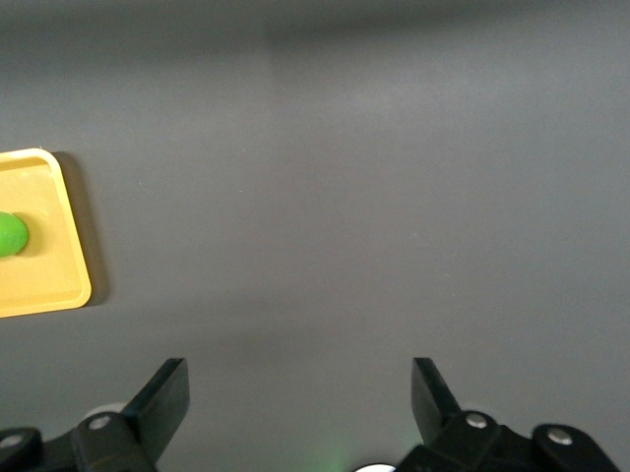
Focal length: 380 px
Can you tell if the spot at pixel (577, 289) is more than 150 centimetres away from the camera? no
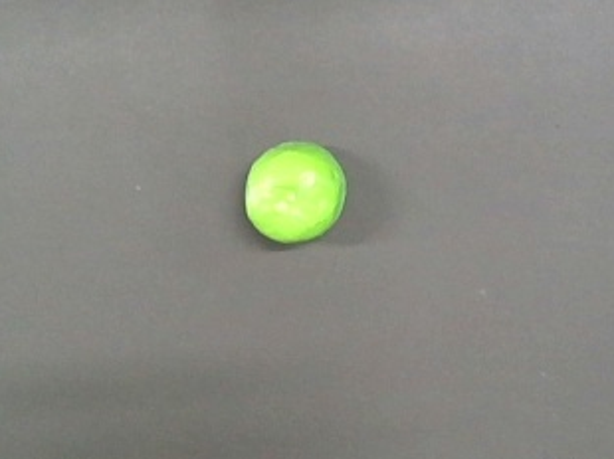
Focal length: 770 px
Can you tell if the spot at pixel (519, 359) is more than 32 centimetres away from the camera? yes
